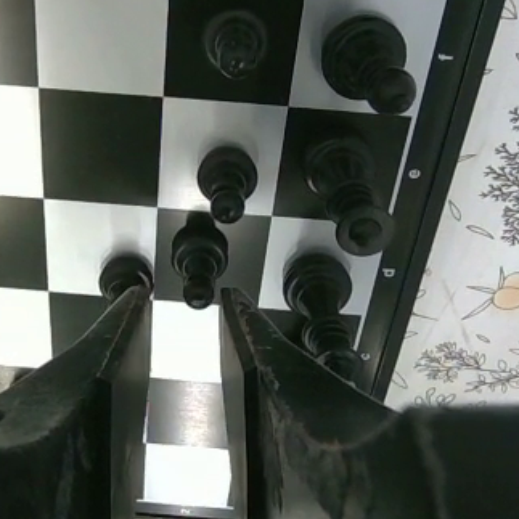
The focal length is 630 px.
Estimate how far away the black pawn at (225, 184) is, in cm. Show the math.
Physical span ≈ 1.5 cm
Edge pixels: (204, 195), (257, 170)
Span in pixels = √((257 - 204)² + (195 - 170)²) = 59 px
Depth = focal length × physical span / span in pixels = 630 × 1.5 / 59 = 16.0 cm
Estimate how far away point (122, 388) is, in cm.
11.7
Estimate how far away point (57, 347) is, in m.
0.201
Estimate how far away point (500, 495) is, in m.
0.031
